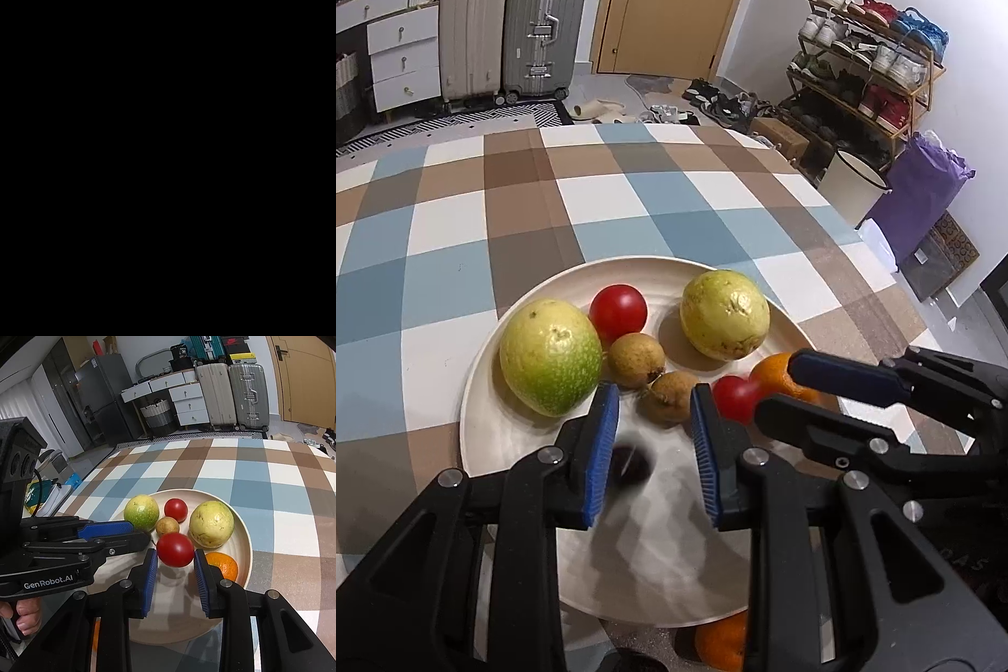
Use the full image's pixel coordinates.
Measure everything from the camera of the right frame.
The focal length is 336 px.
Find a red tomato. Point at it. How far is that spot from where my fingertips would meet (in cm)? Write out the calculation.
Where the fingertips would meet: pixel (655, 391), depth ≈ 13.1 cm
Red tomato: pixel (617, 308), depth ≈ 16.9 cm
Ahead = object depth − fingertip depth = 16.9 − 13.1 = 3.8 cm
Right of the fingertips ≈ -1.9 cm
Down from the fingertips ≈ -3.3 cm
Straight-line distance = √(ahead² + right² + down²) = √(3.8² + (-1.9)² + (-3.3)²) = 5.4 cm
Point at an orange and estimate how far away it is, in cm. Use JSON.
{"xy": [774, 374], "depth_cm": 16.3}
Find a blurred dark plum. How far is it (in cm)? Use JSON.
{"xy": [631, 463], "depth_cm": 15.0}
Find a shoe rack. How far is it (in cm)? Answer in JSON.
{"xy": [867, 67], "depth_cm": 88.4}
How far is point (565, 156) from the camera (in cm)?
30.0
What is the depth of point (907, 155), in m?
0.897
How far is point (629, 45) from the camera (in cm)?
165.0
